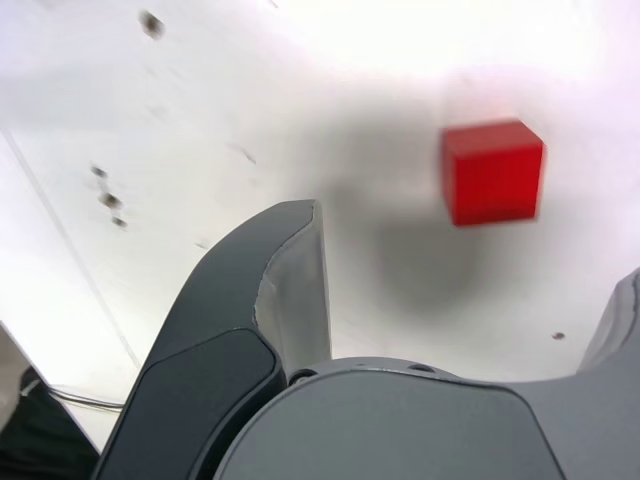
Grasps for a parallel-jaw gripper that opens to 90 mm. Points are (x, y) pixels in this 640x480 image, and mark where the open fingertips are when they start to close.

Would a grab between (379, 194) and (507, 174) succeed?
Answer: No

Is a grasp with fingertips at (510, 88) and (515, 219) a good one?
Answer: Yes

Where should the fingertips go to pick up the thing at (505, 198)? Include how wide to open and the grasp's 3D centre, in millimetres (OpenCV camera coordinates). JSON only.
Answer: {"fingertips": [[410, 178], [558, 152]], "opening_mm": 76, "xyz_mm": [90, -41, 211]}

